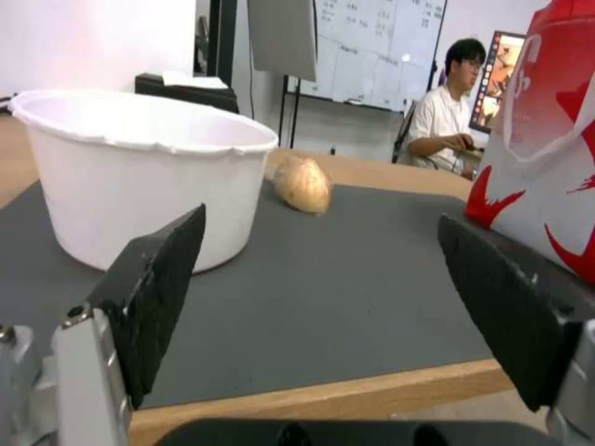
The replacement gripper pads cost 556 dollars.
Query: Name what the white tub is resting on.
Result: The dark grey tabletop.
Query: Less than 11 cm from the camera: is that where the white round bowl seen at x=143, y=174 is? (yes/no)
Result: No
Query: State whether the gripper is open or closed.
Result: It is open.
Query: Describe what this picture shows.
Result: Between two black gripper fingers, a dark-topped table holds a white round tub, a small tan object and a red and white item, with a person sitting near a screen and a whiteboard in the background.
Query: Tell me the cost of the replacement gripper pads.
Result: The replacement gripper pads cost 556 dollars.
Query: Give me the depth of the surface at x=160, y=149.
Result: 22.4 cm
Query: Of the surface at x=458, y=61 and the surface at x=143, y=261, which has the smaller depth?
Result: The surface at x=143, y=261
